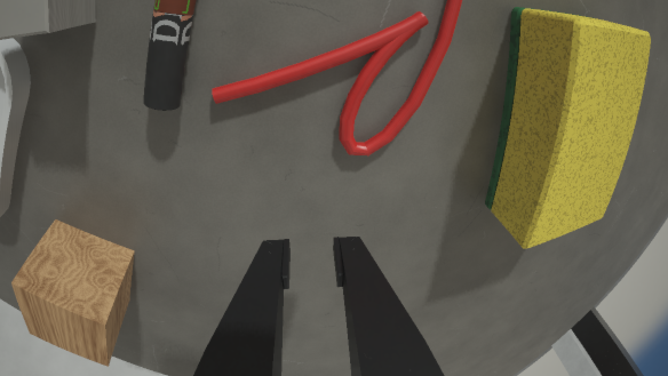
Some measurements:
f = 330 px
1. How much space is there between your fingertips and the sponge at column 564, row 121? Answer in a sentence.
The fingertips are 10.7 cm from the sponge at column 564, row 121.
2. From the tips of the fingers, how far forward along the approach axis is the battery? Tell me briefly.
About 1.8 cm.
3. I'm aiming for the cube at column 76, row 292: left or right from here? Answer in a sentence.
I'm going with left.
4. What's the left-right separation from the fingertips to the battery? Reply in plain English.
4.7 cm to the left to line up with the battery.
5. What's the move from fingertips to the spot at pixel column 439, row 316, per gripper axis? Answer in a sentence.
The move is 9.9 cm to the right, 12.4 cm down and 4.3 cm forward.
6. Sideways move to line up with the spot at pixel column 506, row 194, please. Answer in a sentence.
It's 9.7 cm to the right.
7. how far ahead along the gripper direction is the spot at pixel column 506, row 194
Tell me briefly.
2.8 cm along the approach axis.
